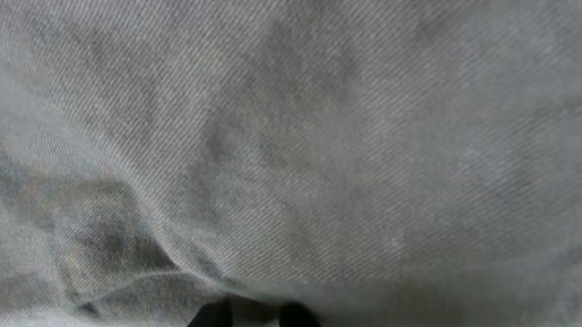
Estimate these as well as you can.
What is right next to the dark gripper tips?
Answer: Grey woven fabric
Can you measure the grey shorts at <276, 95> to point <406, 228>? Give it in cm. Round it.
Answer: ~3 centimetres
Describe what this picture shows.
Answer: A close-up of grey, denim-like fabric with a diagonal weave fills the view, with two dark gripper tips just showing at the bottom edge.
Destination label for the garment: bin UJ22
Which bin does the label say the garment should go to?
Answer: The label says it should go to bin UJ22.
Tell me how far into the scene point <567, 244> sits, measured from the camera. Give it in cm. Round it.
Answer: ~7 centimetres
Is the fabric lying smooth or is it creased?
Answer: The fabric is creased, with folds showing mostly toward the lower left.
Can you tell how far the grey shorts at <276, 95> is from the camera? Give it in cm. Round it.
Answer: ~7 centimetres
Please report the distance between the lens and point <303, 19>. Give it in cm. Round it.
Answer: ~7 centimetres
